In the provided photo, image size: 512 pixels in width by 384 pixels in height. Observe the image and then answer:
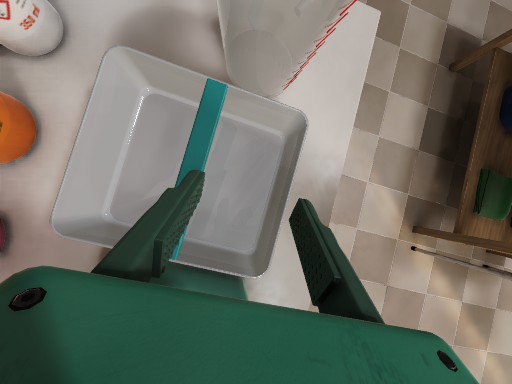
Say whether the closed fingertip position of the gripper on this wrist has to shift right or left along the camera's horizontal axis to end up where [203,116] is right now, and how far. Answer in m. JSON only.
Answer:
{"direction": "left", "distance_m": 0.043}

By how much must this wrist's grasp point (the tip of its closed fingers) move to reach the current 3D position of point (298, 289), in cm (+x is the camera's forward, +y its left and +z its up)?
(10.4, -6.2, -13.0)

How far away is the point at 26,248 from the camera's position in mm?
203

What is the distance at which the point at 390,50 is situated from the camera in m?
1.184

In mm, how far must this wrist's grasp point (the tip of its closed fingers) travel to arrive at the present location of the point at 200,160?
58

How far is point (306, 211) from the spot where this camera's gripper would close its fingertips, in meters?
0.046

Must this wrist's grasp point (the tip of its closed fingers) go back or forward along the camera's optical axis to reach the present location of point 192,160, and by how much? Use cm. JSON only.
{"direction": "forward", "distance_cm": 2.0}

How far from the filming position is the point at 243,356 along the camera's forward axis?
3.6 cm

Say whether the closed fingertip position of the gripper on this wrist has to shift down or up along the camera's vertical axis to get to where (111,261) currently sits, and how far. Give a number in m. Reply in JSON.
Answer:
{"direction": "down", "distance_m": 0.019}

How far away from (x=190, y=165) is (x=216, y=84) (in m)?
0.078

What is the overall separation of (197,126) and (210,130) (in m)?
0.012

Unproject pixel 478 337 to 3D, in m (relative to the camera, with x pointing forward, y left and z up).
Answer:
(1.286, -1.544, -1.010)

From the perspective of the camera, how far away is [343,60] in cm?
26.1

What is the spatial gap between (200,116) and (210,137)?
0.021 metres

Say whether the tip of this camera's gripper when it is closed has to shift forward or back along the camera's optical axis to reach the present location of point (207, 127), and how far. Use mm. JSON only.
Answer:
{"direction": "forward", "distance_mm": 22}

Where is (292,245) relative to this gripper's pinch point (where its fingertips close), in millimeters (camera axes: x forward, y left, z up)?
(103, -54, -70)

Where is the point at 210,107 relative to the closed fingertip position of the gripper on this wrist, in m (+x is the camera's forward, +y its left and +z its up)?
(0.022, 0.037, 0.078)

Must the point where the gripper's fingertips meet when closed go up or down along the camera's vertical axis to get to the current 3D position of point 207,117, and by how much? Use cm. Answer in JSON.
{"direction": "up", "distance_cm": 6.9}

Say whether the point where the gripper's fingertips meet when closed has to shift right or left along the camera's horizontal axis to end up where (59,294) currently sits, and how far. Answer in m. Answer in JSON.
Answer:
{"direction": "left", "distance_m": 0.033}

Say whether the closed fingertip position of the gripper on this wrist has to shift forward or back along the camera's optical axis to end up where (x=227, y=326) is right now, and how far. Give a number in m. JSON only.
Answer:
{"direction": "back", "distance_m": 0.107}
